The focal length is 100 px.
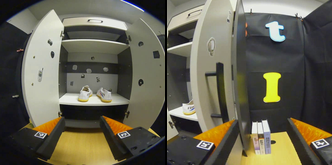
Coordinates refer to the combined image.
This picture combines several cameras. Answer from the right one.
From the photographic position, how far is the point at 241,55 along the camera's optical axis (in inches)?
19.58

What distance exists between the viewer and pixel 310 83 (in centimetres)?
79.5

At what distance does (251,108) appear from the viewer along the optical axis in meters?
0.86

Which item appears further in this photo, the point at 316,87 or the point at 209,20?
the point at 316,87

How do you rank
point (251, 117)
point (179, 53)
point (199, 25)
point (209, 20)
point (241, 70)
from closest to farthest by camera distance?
1. point (199, 25)
2. point (209, 20)
3. point (241, 70)
4. point (179, 53)
5. point (251, 117)

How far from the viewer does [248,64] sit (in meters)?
0.82

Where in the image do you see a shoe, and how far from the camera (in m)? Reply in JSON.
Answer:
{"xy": [188, 108], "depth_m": 0.489}

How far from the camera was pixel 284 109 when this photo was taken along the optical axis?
88.1 cm

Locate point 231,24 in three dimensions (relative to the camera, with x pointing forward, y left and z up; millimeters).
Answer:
(361, 88, 284)

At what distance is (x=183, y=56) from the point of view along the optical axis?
669 mm

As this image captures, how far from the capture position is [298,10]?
2.639 feet

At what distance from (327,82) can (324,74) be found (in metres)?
0.09

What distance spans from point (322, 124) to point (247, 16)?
1.37 metres

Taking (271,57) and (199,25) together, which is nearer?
(199,25)

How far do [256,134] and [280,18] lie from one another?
3.837 feet

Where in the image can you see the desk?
(277, 164)

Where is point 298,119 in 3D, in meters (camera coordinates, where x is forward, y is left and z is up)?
(0.903, -0.509, -0.463)

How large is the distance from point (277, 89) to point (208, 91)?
29.29 inches

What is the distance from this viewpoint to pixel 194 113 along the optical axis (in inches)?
20.27
